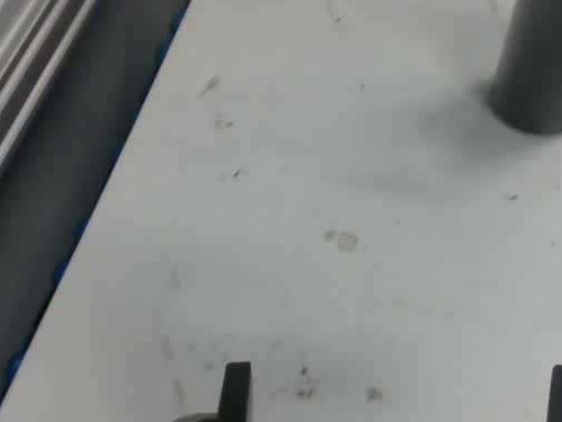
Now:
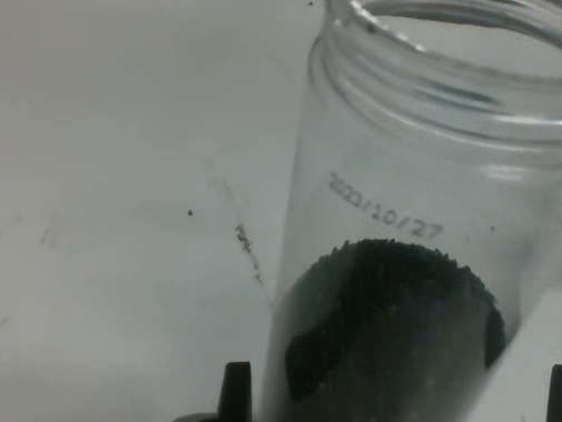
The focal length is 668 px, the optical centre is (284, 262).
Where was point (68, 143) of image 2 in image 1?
out of view
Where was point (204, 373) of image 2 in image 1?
[460, 57]
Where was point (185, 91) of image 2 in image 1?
out of view
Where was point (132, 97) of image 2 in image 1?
out of view
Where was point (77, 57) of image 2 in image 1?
out of view
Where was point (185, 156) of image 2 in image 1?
out of view
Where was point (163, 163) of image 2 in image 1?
out of view
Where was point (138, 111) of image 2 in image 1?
out of view
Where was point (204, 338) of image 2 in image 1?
[459, 39]
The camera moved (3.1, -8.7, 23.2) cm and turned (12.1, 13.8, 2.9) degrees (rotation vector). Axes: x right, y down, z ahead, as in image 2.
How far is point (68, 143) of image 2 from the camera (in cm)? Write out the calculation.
Same point in image 1: out of view, so can't triangulate
Depth by eye ≈ 36.2 cm
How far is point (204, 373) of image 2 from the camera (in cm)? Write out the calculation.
Same point in image 1: (460, 57)
Lens distortion: small
Without the rotation = (460, 57) rotated by (-12.1, -13.8, -2.9) degrees = (285, 204)
Shift in y = 204 - 373 = -169 px
Pixels from centre = 204 - 262 = -58 px
Depth = (focal length · move down - pixels from centre · move ahead) / shift = (668 · (-8.7) - (-58) · 23.2) / (-169) = (-5811.6 - (-1345.6)) / (-169) = -4466 / (-169) = 26.4 cm
